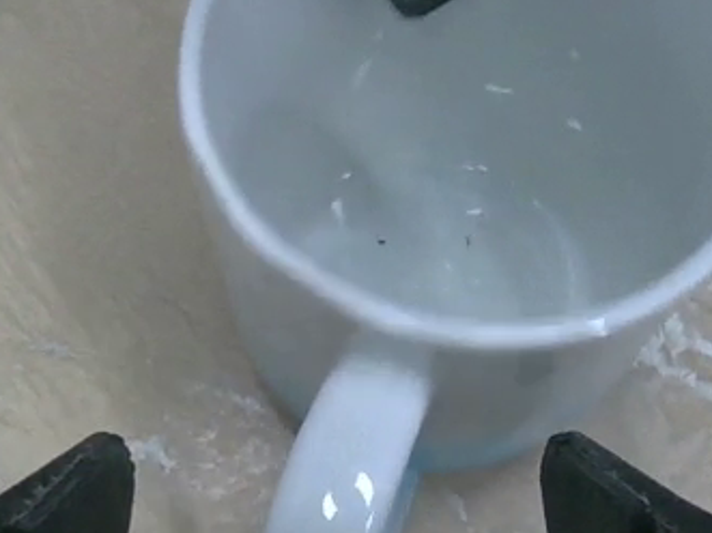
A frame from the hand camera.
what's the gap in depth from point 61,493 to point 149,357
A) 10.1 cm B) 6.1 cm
A) 10.1 cm

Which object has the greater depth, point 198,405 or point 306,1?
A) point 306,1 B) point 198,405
B) point 198,405

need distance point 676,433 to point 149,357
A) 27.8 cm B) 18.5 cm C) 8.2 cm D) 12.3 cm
D) 12.3 cm

